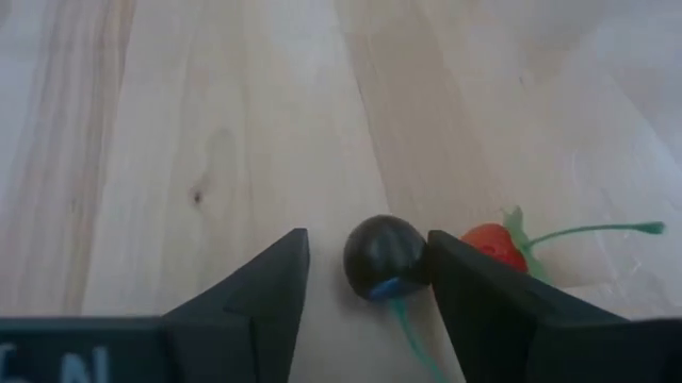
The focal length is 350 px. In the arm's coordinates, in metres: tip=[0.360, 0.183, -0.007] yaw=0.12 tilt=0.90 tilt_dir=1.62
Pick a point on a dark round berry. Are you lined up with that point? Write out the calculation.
Dark round berry: pixel (385, 259)
Going straight down, the gripper lands at: (373, 248)
Gap right in the picture ~ 0.002 m
Gap up in the picture ~ -0.006 m
Picture right, in the arm's axes = (cos(yaw), sin(yaw)) = (cos(0.12), sin(0.12)) = (0.993, 0.120)
Picture up, in the arm's axes = (-sin(yaw), cos(yaw)) = (-0.120, 0.993)
Move = gap right * picture right + gap up * picture up = 0.002 * (0.993, 0.120) + (-0.006) * (-0.120, 0.993) = (0.003, -0.006) m
Target = tip + move = (0.360, 0.183) + (0.003, -0.006) = (0.363, 0.177) m
Length of the move = sqrt(0.003**2 + (-0.006)**2) = 0.007 m
Lined up (within 0.02 m)? 0.007 < 0.02, so yes
